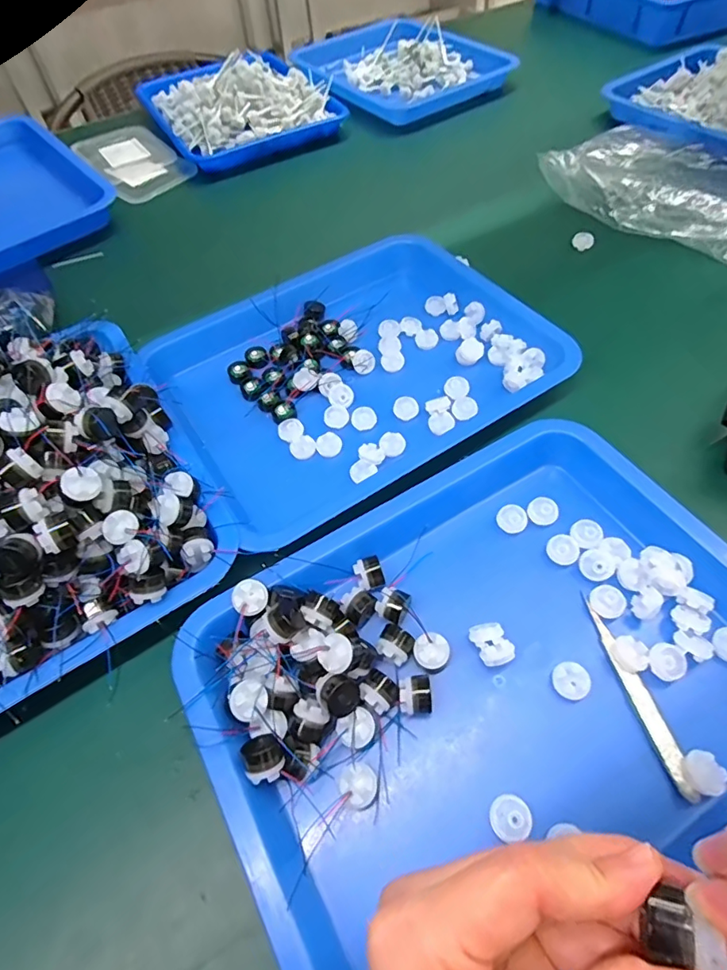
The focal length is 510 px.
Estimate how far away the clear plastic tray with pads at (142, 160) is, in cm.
74.4
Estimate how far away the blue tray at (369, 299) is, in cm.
46.0
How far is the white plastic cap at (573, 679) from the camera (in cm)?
30.5
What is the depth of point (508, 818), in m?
0.268
